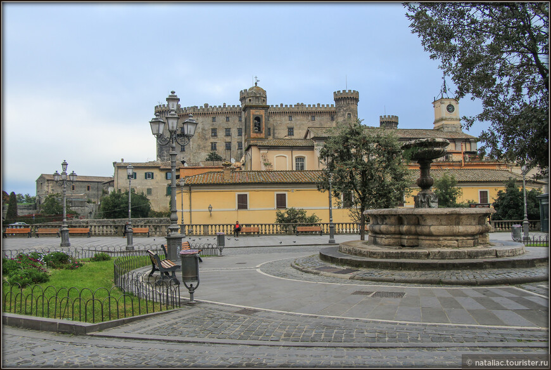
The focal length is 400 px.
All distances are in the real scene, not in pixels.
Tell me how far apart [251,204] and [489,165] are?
31960mm

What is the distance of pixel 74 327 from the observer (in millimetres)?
5887

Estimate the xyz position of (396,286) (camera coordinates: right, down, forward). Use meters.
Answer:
(2.64, 2.21, 8.66)

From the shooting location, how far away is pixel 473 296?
24.4ft

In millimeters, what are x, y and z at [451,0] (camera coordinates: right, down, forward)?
(4181, -4369, 9430)

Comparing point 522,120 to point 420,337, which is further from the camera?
point 522,120

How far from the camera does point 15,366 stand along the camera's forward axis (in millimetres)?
4570

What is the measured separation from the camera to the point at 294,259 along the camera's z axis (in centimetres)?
1478

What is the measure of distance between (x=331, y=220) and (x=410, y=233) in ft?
33.9

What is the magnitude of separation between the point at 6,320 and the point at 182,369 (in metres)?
3.97

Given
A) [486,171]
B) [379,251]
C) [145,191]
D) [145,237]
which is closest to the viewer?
[379,251]

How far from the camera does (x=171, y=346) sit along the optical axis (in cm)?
525

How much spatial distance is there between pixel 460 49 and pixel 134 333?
31.0 feet

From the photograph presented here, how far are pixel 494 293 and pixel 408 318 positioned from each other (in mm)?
2566

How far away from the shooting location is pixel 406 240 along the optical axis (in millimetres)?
11359

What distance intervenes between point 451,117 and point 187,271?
64.8 metres

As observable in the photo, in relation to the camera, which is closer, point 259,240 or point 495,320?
point 495,320

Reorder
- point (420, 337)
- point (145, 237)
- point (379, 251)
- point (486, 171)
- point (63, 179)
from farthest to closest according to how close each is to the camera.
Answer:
point (486, 171)
point (145, 237)
point (63, 179)
point (379, 251)
point (420, 337)

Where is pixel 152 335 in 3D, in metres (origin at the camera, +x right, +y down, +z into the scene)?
(-1.77, 2.15, 5.69)

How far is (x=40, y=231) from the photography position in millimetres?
29125

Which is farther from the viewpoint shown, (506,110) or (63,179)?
(63,179)

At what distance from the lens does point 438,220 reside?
10680 millimetres

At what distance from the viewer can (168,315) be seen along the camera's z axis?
6.84 m
